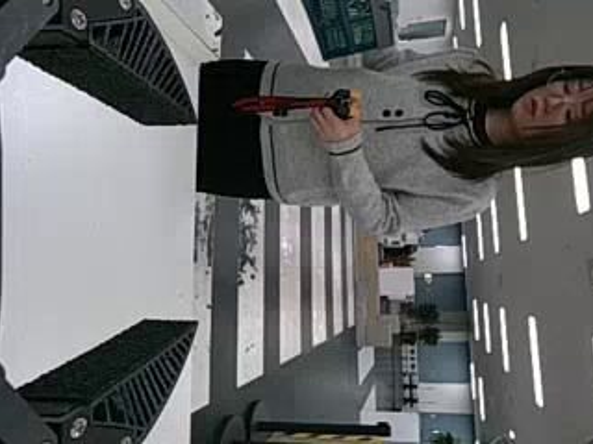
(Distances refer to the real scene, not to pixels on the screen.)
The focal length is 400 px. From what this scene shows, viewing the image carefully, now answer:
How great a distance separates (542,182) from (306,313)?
11.477 ft

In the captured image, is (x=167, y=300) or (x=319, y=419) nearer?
(x=167, y=300)

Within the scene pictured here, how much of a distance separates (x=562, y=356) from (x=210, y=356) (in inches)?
168.60

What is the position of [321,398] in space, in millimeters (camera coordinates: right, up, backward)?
(273, -1879, -4260)

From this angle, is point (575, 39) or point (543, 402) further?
point (543, 402)

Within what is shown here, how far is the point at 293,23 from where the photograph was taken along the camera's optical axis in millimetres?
3991

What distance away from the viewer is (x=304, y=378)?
374.2 cm

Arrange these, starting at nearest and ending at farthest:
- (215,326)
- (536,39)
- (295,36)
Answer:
(215,326)
(295,36)
(536,39)

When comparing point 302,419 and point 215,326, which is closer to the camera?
point 215,326

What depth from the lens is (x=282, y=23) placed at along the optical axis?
369.7 centimetres

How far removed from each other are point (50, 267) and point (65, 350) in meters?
0.098

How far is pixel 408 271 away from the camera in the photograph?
868.9cm

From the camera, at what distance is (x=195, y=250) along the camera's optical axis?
2149 millimetres

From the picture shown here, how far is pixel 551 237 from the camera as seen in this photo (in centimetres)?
463.5

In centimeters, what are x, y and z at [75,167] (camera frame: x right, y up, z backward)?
(-26.4, 6.6, -51.1)

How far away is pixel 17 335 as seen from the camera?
1.427 ft

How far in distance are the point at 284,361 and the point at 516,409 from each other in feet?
19.121

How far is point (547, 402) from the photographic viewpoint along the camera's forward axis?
5.024 metres

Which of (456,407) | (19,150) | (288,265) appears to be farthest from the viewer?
(456,407)

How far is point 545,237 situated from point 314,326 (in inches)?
126.67

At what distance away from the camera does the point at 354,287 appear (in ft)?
21.194

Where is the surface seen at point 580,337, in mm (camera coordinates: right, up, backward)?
(2896, -1185, -3803)

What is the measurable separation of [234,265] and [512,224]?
5.751 metres
